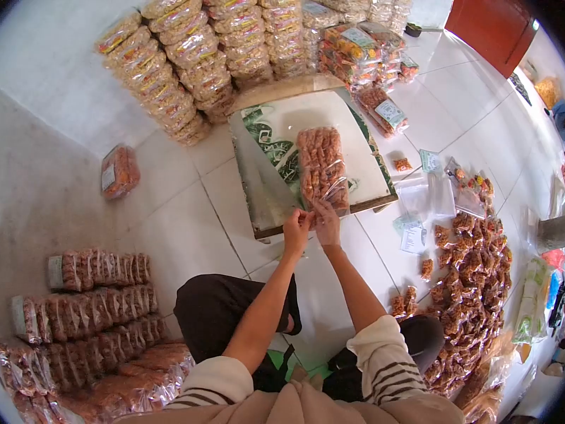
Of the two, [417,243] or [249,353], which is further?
[417,243]

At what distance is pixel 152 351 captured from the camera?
46.4 centimetres

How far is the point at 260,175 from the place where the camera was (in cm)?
56.1

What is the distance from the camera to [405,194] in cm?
68.1

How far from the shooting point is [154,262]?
704mm

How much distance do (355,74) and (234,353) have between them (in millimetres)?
875

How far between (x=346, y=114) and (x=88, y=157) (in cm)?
106.1

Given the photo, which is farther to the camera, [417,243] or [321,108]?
[417,243]

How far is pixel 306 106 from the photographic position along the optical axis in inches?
22.99

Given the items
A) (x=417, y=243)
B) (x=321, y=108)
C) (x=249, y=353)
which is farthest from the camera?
(x=417, y=243)

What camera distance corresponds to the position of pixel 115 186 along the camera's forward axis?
72.6 centimetres

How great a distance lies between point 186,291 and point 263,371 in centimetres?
26.4

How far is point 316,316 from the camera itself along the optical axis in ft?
2.024

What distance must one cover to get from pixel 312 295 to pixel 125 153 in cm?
97.3

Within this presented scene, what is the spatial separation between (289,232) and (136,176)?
0.757m

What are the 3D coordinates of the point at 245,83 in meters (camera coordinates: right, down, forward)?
(-0.130, -0.486, 0.705)

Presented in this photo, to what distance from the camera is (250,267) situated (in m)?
0.679

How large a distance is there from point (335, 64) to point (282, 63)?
0.682ft

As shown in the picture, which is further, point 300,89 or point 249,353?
point 300,89

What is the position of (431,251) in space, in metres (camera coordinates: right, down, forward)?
(0.534, 0.132, 0.628)

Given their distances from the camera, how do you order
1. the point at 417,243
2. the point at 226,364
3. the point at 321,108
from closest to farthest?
the point at 226,364 → the point at 321,108 → the point at 417,243

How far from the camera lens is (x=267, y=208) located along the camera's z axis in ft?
1.799

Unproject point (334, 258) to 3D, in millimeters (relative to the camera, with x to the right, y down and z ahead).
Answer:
(110, 97, 443)
